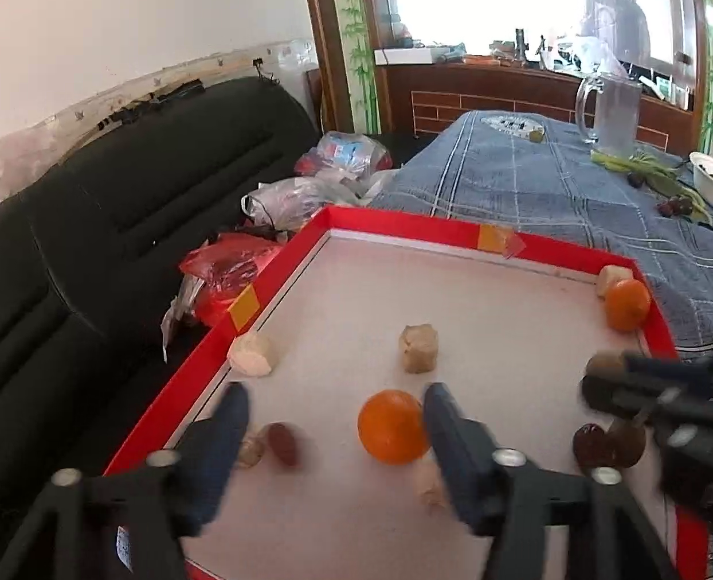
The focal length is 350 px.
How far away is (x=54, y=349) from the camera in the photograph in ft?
1.614

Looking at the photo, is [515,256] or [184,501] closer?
[184,501]

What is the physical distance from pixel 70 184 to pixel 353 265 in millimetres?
708

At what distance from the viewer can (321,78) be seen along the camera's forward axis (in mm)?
1264

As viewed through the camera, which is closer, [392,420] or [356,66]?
[392,420]

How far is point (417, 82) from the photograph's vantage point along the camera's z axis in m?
1.075

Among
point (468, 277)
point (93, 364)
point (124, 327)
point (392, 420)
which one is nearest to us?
point (392, 420)

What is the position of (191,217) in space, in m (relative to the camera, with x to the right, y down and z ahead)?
(-0.403, -0.181, 0.786)

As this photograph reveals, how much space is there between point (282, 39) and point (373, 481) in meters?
1.646

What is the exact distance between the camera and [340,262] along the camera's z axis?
25.0cm

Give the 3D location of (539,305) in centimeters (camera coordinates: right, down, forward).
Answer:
(11.9, 1.0, 20.8)

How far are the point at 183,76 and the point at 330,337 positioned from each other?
3.793 feet

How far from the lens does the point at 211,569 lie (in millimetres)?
97

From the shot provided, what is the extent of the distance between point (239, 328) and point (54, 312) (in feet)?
2.018

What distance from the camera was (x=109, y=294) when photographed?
597 millimetres

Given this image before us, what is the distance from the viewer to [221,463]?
0.076 m

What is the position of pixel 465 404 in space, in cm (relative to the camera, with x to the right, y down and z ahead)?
(5.2, 5.4, 15.5)

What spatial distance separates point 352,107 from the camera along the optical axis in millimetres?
1398

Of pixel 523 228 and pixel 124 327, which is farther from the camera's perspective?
pixel 124 327

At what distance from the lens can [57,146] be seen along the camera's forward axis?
1.842 ft

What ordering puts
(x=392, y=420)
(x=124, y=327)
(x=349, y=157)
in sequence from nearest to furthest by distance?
(x=392, y=420) → (x=124, y=327) → (x=349, y=157)

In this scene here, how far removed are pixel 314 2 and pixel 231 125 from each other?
689 mm

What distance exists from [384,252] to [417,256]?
2.4cm
